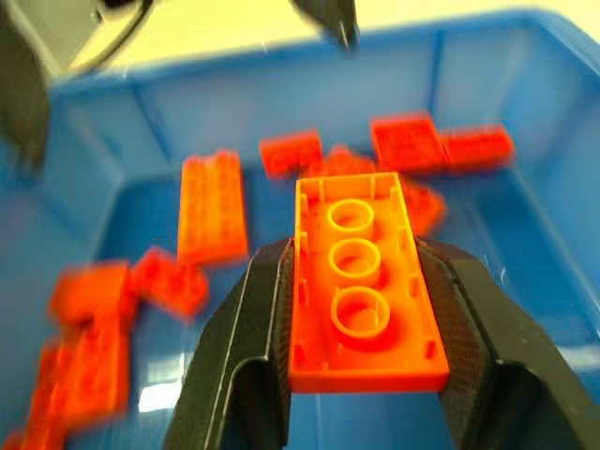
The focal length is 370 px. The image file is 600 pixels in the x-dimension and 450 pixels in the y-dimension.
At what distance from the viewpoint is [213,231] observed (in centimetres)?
18.5

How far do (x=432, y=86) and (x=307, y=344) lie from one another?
0.581 feet

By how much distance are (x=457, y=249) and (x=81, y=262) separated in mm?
182

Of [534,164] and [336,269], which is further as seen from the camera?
[534,164]

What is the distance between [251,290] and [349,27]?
0.068 metres

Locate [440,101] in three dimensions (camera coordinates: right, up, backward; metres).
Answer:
(0.081, 0.069, -0.207)

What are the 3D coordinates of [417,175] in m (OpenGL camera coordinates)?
(0.066, 0.026, -0.199)

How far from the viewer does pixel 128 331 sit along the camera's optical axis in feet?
0.529

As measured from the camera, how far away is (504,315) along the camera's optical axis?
6.2cm

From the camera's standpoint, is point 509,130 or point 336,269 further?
point 509,130

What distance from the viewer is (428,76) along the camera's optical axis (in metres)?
0.199

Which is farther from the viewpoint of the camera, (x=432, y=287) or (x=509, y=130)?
(x=509, y=130)

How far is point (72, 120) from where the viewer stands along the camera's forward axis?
202 millimetres

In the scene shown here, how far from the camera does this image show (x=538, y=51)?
171 millimetres

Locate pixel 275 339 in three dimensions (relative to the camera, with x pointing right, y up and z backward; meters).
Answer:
(-0.003, -0.019, -0.063)

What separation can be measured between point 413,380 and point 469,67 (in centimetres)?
18.2

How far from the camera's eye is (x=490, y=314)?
0.062m

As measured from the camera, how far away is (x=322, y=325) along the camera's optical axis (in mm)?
81

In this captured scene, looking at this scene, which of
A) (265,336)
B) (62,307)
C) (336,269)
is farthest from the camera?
(62,307)

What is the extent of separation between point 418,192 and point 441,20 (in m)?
0.088

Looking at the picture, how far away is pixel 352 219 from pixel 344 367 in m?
0.043

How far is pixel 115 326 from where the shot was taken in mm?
156

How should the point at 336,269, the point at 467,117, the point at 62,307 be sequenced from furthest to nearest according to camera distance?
1. the point at 467,117
2. the point at 62,307
3. the point at 336,269
